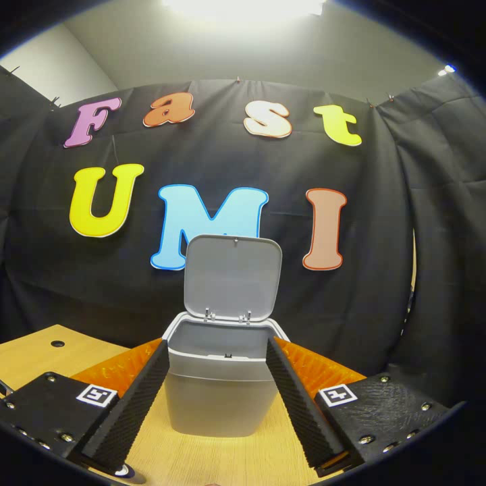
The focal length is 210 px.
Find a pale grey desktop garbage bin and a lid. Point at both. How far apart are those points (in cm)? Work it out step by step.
Pale grey desktop garbage bin: pixel (220, 387), depth ≈ 23.6 cm
Lid: pixel (232, 262), depth ≈ 41.8 cm
Gap across the image ≈ 18.6 cm
Depth gap = 41.8 - 23.6 = 18.2 cm
Distance = sqrt(gap across the image^2 + depth gap^2) = sqrt(18.6^2 + 18.2^2) = 26.0 cm
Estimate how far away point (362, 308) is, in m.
0.624
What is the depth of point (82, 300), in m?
0.667
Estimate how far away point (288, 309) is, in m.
0.657
